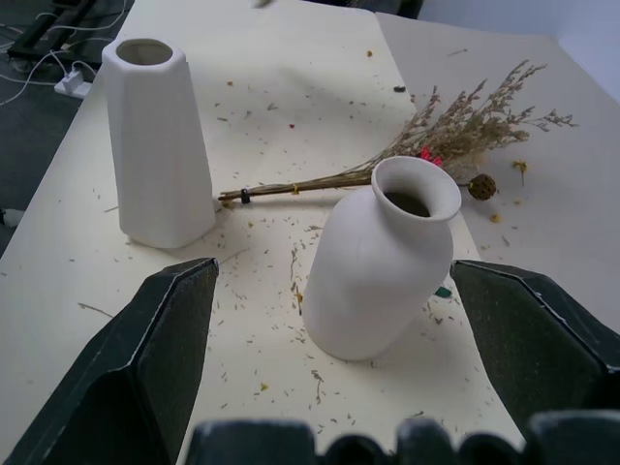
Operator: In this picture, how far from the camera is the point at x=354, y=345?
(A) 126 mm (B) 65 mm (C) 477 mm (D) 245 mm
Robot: D
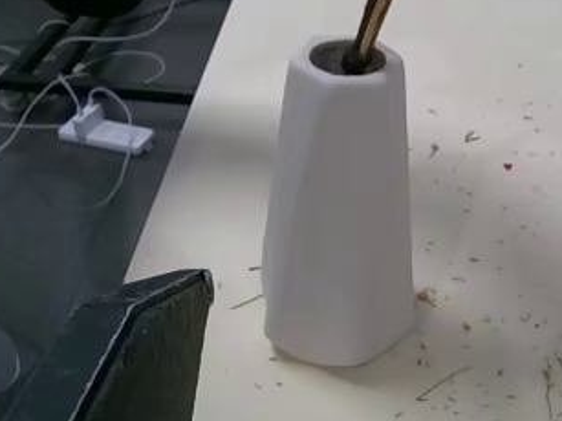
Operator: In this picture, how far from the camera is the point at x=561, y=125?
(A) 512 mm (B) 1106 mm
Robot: A
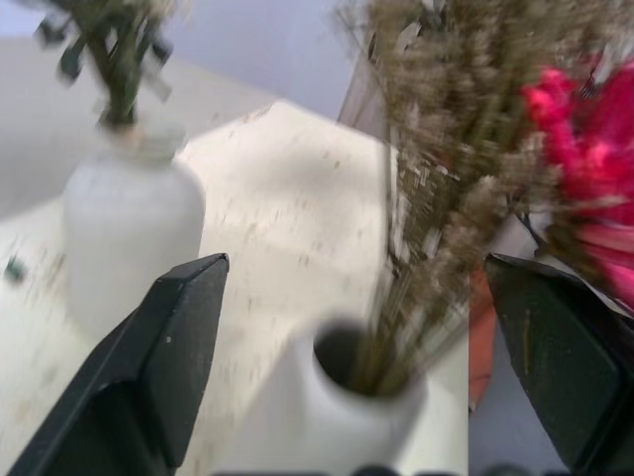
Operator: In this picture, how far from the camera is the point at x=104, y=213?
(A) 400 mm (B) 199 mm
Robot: B
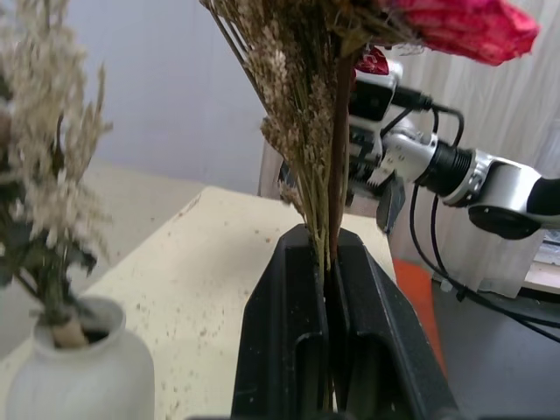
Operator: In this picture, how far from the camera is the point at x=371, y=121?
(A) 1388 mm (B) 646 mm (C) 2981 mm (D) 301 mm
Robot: D
